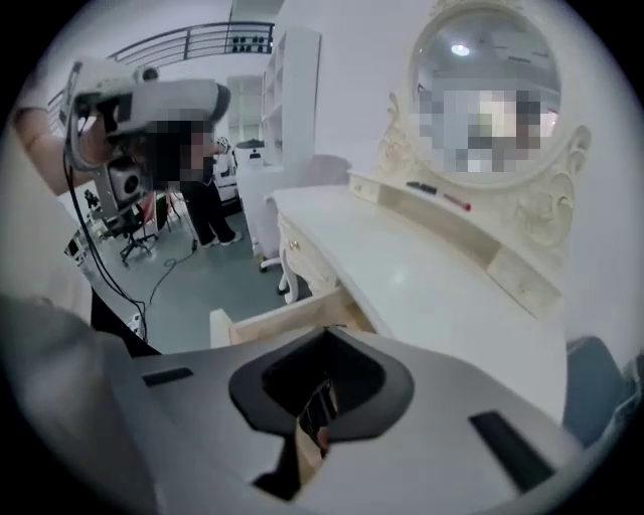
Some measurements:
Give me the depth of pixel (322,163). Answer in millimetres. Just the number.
995
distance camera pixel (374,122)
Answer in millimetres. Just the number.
522
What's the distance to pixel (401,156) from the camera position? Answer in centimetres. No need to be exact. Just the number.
45
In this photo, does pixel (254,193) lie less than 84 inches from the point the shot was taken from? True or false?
true
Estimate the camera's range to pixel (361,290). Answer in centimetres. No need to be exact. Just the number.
24
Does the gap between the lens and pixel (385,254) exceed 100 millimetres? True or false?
true
